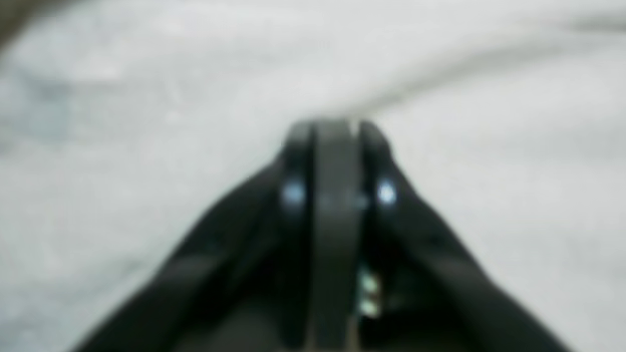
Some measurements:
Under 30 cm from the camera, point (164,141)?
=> yes
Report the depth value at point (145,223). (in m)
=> about 0.121 m
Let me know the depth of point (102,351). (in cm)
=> about 6.4 cm
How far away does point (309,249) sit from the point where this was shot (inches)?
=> about 3.8 in
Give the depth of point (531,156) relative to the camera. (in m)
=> about 0.127 m
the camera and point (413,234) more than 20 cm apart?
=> no
